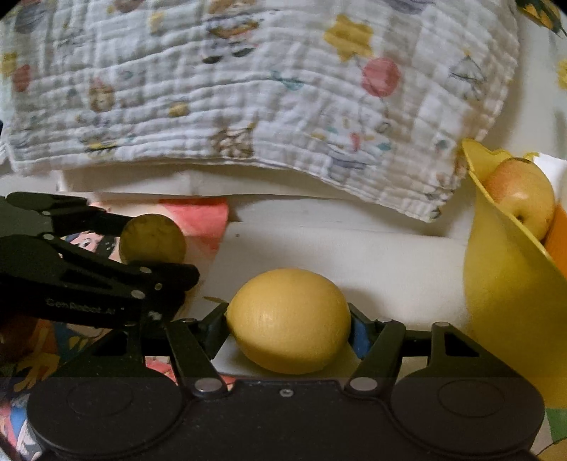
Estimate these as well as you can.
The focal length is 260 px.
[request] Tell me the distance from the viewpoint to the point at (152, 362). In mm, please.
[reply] 124 mm
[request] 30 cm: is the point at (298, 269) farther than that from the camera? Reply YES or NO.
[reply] NO
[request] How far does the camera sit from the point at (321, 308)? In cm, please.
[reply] 10.6 cm
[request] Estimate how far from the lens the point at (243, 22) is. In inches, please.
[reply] 4.7 in
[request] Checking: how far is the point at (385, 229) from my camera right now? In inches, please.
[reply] 9.0 in
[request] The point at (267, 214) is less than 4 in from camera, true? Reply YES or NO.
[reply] NO
